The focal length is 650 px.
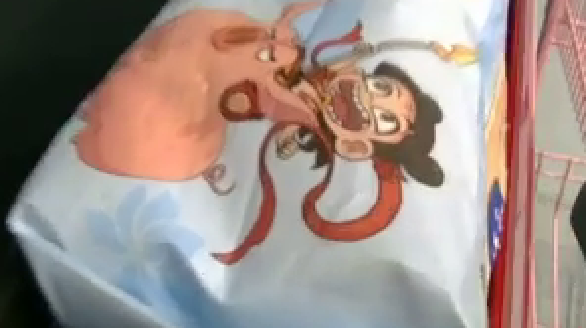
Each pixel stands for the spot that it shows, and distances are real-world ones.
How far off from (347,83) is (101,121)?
0.042 metres

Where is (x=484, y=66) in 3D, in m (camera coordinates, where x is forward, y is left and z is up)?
(0.129, -0.037, 0.019)

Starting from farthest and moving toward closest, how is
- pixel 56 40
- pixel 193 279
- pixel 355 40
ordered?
pixel 56 40 > pixel 355 40 > pixel 193 279

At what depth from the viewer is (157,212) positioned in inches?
3.64

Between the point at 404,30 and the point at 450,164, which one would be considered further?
the point at 404,30

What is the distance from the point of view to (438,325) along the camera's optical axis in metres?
0.087

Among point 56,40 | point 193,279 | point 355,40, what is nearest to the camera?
point 193,279

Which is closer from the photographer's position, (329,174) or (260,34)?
(329,174)

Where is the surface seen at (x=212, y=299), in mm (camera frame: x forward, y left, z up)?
(84, 11, -18)

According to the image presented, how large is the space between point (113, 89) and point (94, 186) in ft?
0.083

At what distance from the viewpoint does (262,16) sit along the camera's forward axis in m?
0.131

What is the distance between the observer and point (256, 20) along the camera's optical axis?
0.130 meters

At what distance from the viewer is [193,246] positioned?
0.088m

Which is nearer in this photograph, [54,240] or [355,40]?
[54,240]

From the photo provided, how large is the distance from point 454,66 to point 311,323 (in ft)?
0.199

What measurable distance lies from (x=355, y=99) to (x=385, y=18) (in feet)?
0.086

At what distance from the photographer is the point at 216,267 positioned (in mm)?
87

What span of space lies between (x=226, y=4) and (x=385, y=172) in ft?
0.191

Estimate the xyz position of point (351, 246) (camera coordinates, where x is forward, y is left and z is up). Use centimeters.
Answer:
(8.8, -0.8, -1.1)

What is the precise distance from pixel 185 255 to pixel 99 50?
0.824 feet

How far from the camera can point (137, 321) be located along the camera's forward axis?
8.8 centimetres

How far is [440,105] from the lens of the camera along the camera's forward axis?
0.111 meters

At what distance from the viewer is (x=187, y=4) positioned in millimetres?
138
